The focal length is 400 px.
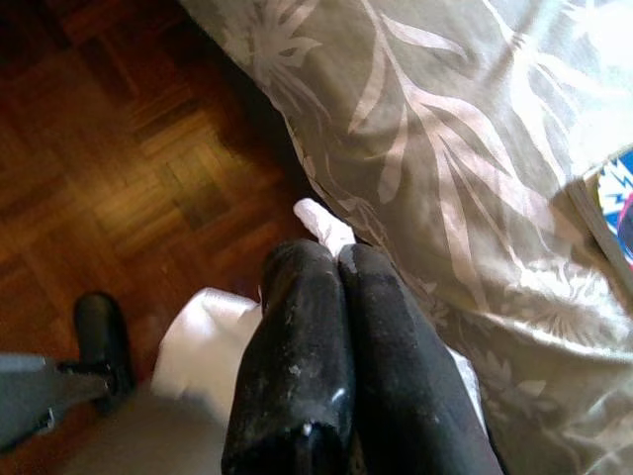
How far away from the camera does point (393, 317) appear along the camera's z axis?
0.06 m

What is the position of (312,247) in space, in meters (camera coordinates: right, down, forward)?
(-0.001, 0.002, 0.083)

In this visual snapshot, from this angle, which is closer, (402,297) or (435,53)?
(402,297)

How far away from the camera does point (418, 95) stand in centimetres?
29.7

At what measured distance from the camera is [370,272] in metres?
0.07

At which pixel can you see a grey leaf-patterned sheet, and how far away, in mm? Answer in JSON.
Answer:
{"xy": [466, 168], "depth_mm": 294}

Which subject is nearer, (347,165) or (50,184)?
(347,165)

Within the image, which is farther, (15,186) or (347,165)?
(15,186)

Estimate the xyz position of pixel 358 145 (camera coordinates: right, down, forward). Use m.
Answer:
(0.032, -0.070, 0.308)

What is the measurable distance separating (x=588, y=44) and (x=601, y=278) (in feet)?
0.59

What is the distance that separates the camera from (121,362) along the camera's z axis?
24.98 inches

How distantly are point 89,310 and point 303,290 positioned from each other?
0.69m

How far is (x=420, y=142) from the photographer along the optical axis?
29.8 cm

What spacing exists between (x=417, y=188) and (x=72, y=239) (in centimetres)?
63.1

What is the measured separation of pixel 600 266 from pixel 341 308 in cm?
30.0

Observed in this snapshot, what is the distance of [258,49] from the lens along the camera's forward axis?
321 mm

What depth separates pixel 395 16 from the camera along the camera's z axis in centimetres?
29.8

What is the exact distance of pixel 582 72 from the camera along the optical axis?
11.79 inches
